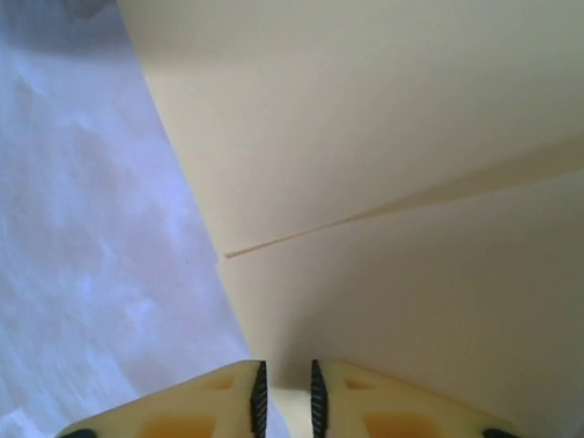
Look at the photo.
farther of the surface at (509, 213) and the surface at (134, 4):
the surface at (134, 4)
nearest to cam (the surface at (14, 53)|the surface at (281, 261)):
the surface at (281, 261)
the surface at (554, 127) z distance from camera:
0.06 m
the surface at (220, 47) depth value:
0.09 m
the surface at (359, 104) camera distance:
0.08 m
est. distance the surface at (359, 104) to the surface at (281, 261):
0.04 m
